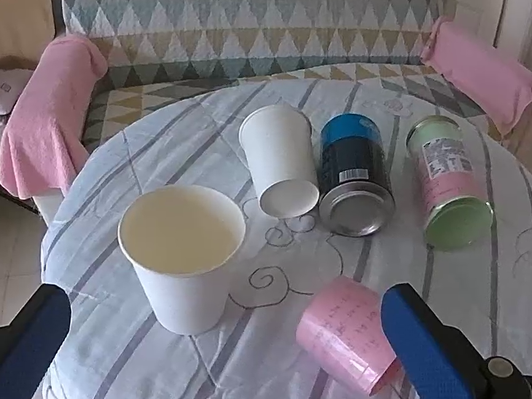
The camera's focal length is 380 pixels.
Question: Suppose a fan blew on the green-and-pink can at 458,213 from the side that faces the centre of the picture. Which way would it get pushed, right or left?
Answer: right

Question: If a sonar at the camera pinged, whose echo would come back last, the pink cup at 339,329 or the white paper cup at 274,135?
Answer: the white paper cup

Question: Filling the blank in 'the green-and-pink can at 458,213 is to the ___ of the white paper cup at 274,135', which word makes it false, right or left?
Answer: left

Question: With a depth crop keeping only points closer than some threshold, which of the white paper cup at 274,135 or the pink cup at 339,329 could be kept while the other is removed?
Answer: the pink cup

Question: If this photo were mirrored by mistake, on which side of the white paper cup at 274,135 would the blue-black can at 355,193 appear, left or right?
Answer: left

